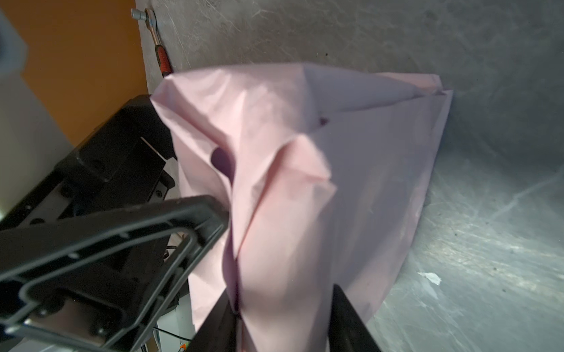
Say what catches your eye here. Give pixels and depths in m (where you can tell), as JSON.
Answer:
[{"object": "red-handled ratchet", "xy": [156, 40], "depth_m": 0.432}, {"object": "paper", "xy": [369, 163]}]

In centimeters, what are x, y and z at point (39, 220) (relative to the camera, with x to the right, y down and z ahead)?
(-11.3, 1.9, 10.7)

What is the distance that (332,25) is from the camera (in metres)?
0.174

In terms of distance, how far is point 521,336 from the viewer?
13.1 centimetres

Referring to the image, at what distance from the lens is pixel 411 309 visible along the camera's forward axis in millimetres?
175

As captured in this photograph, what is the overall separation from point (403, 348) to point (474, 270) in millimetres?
90

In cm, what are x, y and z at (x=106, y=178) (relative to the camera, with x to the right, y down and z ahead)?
(-9.8, 0.1, 12.7)

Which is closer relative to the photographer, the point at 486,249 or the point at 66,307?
the point at 66,307

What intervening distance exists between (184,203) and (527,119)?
0.161 meters

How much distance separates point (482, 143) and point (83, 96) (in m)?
0.727

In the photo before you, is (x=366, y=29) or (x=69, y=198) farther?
(x=366, y=29)

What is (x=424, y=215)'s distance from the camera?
15.4 centimetres

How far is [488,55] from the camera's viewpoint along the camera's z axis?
4.55 inches

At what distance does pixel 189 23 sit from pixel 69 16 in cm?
37.2

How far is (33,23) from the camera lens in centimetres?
45.7

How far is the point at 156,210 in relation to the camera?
0.075 meters

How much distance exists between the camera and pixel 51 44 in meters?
0.480

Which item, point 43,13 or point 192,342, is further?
point 43,13
